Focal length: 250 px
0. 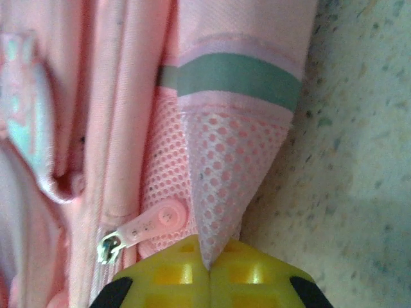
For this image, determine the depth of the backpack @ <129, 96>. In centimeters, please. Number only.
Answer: 10.9
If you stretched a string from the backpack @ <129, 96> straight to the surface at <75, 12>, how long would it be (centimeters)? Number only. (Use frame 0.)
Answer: 6.0
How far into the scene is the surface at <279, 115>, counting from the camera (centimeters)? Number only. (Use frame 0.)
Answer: 7.7
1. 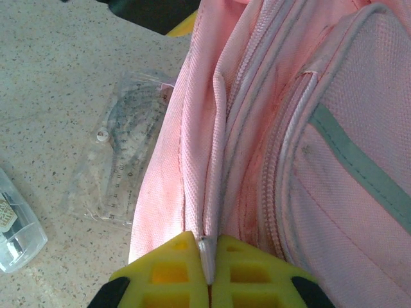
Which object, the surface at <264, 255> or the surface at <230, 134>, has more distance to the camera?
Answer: surface at <230, 134>
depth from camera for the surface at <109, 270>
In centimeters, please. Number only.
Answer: 23.1
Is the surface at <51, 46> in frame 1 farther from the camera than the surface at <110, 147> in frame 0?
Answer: yep
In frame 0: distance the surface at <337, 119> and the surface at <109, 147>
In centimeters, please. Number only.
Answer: 9.8
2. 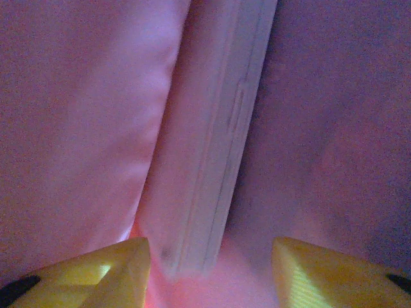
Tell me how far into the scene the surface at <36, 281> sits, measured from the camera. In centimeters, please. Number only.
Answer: 6.2
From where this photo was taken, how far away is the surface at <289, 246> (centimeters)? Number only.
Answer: 7.9
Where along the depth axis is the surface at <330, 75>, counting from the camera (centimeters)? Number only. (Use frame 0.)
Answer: 9.7
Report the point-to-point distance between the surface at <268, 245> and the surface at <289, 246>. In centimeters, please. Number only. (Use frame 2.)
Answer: 3.6
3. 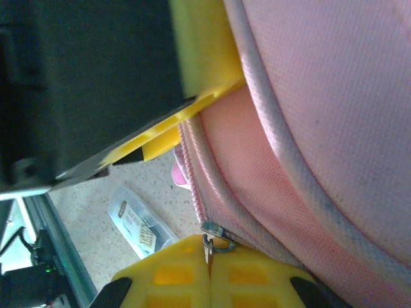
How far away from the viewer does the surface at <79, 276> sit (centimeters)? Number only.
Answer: 36.9
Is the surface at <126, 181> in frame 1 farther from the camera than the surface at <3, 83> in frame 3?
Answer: yep
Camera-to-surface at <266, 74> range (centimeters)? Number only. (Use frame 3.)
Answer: 6.4
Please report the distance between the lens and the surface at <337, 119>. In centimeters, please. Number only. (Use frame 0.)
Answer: 9.6
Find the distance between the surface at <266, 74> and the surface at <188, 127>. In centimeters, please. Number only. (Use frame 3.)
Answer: 2.8
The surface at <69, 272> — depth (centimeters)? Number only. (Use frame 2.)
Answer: 6.8
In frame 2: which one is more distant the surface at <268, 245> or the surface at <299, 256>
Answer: surface at <268, 245>
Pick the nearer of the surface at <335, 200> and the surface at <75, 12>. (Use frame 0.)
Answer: surface at <335, 200>
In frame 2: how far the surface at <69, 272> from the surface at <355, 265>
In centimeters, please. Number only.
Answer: 7.8
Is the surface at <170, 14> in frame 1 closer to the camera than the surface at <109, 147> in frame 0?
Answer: nope
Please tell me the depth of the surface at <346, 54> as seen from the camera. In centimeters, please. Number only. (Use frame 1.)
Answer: 11.5
